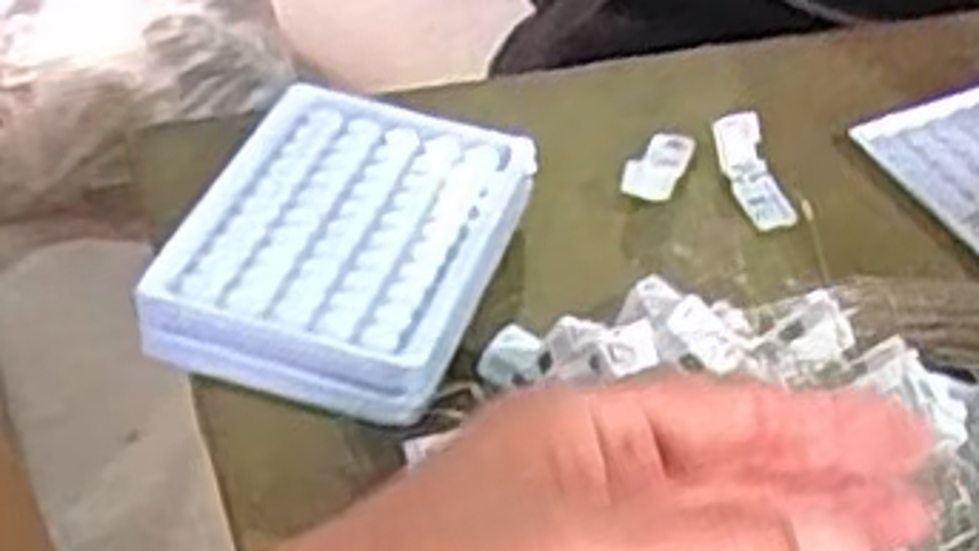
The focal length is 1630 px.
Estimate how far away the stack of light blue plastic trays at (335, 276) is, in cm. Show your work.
Opposite edges: (184, 217), (482, 299)
Actual size ≈ 11.0 cm
Size in pixels = sqrt((482 - 184)^2 + (299 - 217)^2) = 309 px
Distance from the camera = focal length * actual size / size in pixels = 1630 * 11.0 / 309 = 58.0 cm
